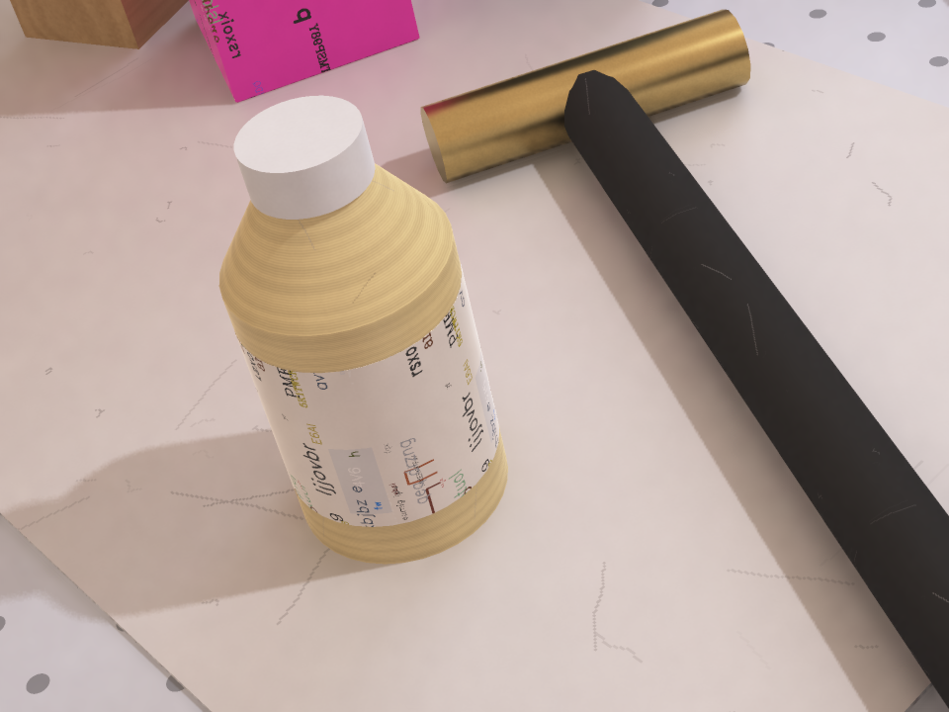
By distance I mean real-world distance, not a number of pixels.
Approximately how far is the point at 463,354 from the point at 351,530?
0.058m

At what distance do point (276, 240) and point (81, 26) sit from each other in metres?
0.331

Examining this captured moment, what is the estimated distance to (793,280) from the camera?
0.464 m

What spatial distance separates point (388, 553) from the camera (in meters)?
0.408

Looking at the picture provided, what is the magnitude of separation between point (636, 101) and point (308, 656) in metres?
0.222

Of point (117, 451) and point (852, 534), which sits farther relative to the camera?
point (117, 451)

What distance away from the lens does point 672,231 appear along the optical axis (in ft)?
1.488

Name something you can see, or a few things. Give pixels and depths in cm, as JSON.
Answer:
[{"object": "bottle", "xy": [360, 339], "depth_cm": 35.8}]

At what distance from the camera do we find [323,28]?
0.588 meters

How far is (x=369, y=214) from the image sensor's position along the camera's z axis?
357 mm

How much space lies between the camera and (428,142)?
1.765 ft

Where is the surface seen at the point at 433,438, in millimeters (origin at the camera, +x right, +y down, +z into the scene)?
(-10, 20, 386)

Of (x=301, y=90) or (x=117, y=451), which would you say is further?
(x=301, y=90)

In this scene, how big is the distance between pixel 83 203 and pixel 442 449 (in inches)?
9.15

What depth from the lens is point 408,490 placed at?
15.46 inches

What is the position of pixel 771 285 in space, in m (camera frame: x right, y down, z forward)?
(0.082, -0.020, 0.432)

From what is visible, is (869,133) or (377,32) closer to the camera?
(869,133)

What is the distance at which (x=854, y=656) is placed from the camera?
36.4 centimetres
